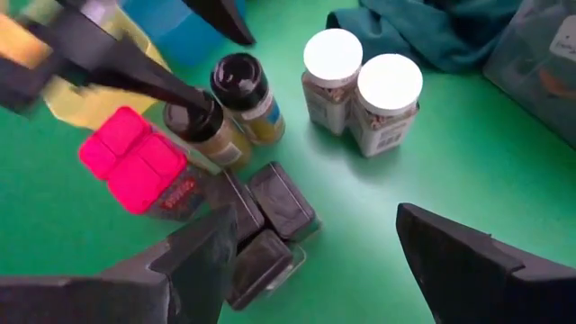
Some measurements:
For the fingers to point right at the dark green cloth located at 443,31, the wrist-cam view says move up.
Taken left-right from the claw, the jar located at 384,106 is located 2.2 inches to the right.
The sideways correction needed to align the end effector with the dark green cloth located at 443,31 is 5.8 inches to the right.
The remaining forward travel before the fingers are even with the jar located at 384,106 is 4.3 inches.
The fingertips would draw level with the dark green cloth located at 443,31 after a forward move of 9.1 inches.
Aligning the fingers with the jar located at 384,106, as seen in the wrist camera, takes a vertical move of 0.8 inches up.
